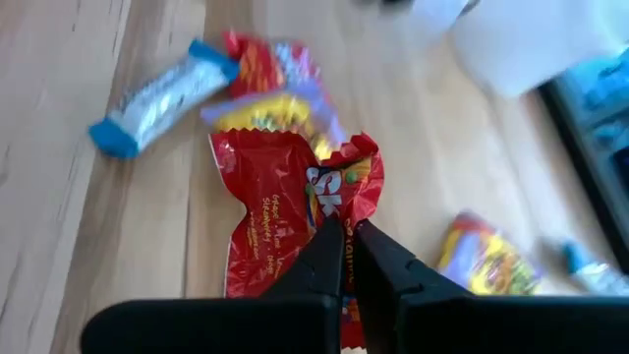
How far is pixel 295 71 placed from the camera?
8.58 inches

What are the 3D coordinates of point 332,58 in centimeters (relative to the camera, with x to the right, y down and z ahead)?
(0.9, -9.4, 25.3)

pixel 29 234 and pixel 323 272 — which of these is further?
pixel 29 234

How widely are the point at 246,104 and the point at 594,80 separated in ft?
11.772

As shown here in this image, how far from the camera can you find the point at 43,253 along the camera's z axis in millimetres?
131

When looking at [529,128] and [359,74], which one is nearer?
[359,74]

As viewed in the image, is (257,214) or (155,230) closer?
(257,214)

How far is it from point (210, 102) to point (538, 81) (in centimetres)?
30.3

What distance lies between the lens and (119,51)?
0.596 ft

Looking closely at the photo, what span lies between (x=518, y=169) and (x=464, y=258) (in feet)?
0.476

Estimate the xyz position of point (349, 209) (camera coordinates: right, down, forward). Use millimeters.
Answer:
(9, 10, 101)

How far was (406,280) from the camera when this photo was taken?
0.064 metres

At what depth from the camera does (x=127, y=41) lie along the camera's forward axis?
0.611 ft

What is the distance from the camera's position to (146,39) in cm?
19.2

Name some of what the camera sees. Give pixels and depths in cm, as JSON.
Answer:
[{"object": "red candy packet", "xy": [294, 201], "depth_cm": 12.0}]

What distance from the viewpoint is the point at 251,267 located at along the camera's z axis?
0.396 feet

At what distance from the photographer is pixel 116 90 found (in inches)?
6.75

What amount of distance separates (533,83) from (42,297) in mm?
394
